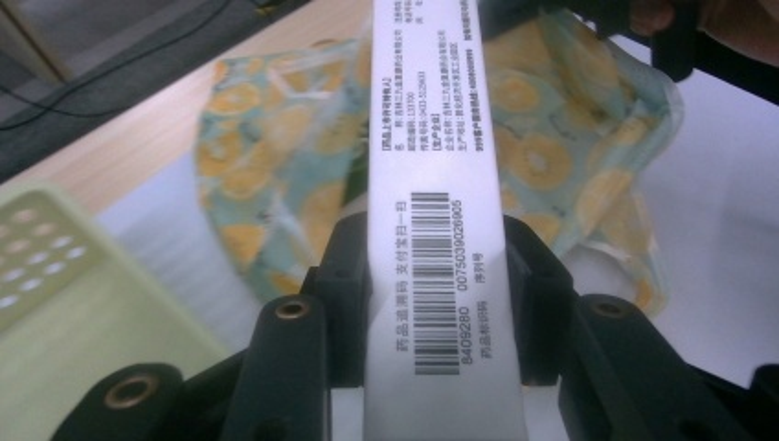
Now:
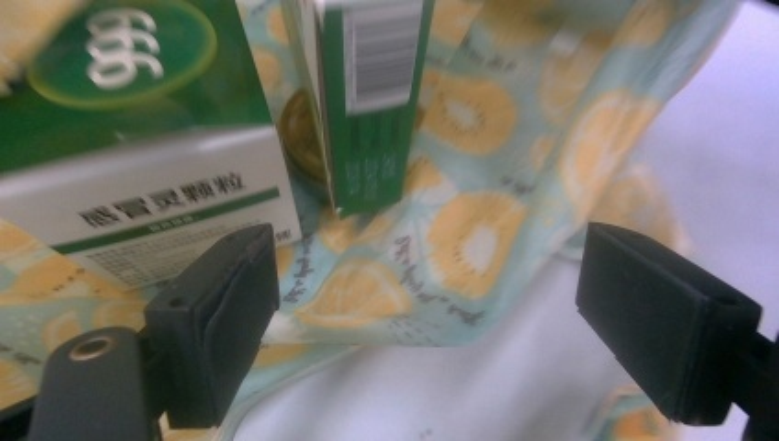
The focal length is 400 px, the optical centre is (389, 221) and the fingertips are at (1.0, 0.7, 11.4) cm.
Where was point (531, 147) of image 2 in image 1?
[573, 189]
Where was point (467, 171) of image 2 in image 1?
[533, 200]
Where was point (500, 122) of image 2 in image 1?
[559, 171]
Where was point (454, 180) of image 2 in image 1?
[524, 204]
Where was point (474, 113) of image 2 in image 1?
[545, 163]
